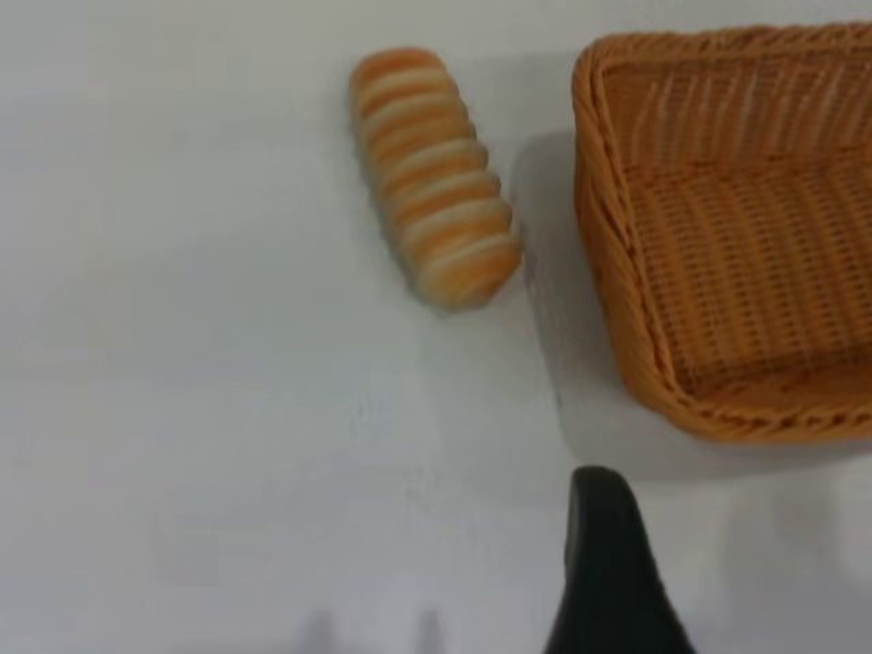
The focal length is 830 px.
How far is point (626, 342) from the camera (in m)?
0.377
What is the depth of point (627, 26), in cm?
52.9
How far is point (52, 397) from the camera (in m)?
0.395
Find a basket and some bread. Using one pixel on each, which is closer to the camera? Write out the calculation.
Basket: pixel (725, 142), depth ≈ 47.6 cm
Bread: pixel (446, 211), depth ≈ 41.7 cm
Comparison: 41.7 < 47.6
Closer to the camera: bread
